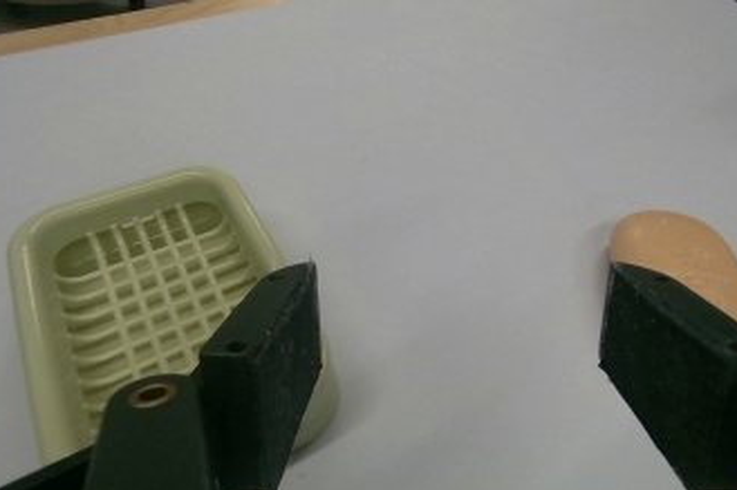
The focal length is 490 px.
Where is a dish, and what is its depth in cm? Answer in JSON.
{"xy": [146, 291], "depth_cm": 19.0}
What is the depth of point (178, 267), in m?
0.194
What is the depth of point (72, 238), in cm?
19.2
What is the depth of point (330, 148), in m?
0.271
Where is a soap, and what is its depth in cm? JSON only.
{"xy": [695, 269], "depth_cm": 20.1}
